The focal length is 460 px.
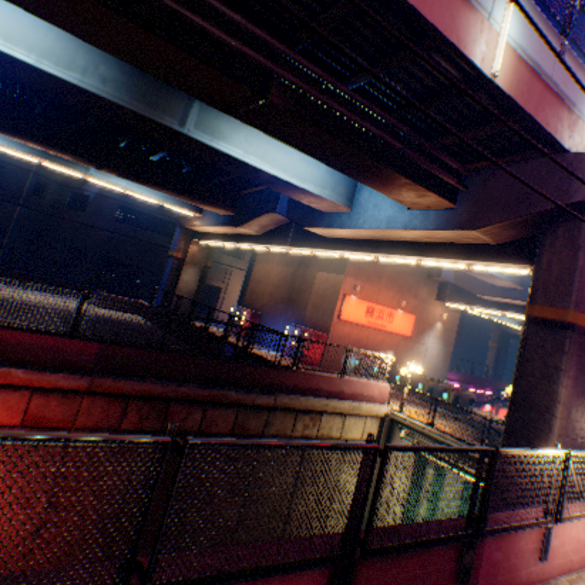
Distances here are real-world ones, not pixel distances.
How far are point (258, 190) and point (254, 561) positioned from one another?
23.1m

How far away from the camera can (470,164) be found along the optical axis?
44.1 feet

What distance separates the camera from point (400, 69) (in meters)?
10.2

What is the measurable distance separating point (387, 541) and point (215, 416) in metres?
11.3

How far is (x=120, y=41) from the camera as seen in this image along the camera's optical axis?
957 centimetres

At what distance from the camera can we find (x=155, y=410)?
15.0 m

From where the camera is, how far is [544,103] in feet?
33.7

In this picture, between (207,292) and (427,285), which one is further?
(207,292)

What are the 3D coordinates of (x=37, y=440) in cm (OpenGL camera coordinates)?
(-165, -95, -344)

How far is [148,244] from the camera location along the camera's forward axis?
153 ft

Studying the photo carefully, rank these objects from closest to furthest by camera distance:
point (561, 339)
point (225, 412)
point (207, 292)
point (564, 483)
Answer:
1. point (564, 483)
2. point (561, 339)
3. point (225, 412)
4. point (207, 292)

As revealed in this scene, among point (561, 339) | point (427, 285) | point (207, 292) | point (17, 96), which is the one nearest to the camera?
point (561, 339)

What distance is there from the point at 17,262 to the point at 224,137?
1370 inches

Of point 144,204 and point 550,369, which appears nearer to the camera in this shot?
point 550,369

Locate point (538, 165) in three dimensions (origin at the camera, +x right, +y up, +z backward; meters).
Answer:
(6.97, 3.58, -11.73)

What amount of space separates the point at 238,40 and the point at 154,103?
17.8 ft

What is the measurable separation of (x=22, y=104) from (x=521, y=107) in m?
22.0

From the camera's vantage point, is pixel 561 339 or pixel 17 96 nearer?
pixel 561 339

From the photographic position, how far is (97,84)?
525 inches

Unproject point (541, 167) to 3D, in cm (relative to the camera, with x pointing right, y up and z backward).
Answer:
(701, 352, -1165)

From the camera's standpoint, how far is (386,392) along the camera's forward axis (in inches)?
805

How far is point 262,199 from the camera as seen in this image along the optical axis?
2549 centimetres

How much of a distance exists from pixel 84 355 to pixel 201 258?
24.1 metres
